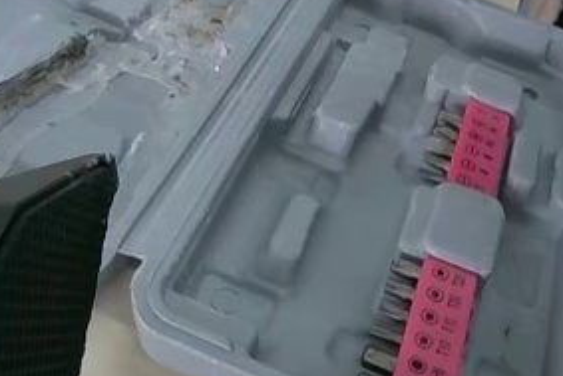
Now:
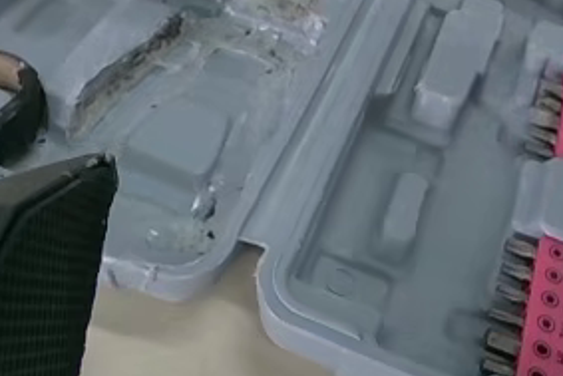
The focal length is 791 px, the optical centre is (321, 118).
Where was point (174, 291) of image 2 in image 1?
hidden
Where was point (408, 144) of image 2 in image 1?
[305, 168]
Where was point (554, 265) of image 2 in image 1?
[436, 284]
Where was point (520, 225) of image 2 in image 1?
[406, 246]
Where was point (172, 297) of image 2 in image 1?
hidden
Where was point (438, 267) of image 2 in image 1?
[324, 286]
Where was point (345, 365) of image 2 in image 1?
out of view
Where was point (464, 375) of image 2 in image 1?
out of view
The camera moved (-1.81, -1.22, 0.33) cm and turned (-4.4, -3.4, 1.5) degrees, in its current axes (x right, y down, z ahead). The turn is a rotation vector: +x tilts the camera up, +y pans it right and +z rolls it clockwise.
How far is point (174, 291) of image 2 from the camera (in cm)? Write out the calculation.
In image 1: hidden, so can't triangulate
Estimated depth ~ 20.0 cm
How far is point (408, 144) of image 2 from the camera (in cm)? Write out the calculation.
In image 1: (305, 168)
Lens distortion: small
With the camera's turn undone = (305, 168) rotated by (4.4, 3.4, -1.5) degrees = (352, 107)
Disparity in x = 352 - 408 = -56 px
Pixels from centre = 352 - 321 = 31 px
Depth = (focal length * move right - pixels from centre * move ahead) / disparity = (791 * (-1.81) - 31 * 0.33) / (-56) = (-1431.71 - 10.23) / (-56) = -1441.94 / (-56) = 25.7 cm
